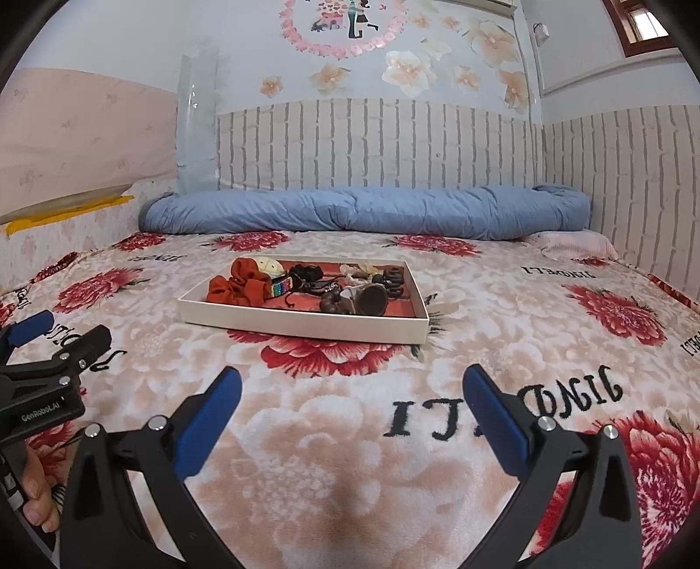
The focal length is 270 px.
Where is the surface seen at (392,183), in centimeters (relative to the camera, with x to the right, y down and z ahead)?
(20.5, -51.8, 126.4)

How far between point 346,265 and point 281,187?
3.339ft

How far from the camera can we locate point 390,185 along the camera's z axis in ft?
4.163

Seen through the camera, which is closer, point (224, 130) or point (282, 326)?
point (282, 326)

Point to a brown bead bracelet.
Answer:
(332,303)

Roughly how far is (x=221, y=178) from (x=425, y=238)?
1155 mm

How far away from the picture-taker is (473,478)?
136mm

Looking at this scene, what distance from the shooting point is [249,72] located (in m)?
1.052

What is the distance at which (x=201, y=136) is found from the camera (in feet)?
3.883

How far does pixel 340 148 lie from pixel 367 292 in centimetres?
113.3

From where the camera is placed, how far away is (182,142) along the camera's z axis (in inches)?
45.45

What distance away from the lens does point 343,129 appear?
1.179m

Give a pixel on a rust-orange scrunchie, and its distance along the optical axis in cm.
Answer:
(239, 285), 35.8 cm

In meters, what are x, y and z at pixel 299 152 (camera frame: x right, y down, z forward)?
(-0.262, -0.683, 1.235)

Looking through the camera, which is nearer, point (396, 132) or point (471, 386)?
point (471, 386)

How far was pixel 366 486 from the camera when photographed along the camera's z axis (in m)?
0.138

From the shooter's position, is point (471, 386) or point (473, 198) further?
point (473, 198)

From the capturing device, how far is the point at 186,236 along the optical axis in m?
0.937

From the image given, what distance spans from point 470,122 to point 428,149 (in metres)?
0.295

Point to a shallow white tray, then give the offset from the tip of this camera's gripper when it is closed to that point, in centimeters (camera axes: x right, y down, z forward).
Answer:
(302,325), offset (-5.8, 0.8, 18.0)
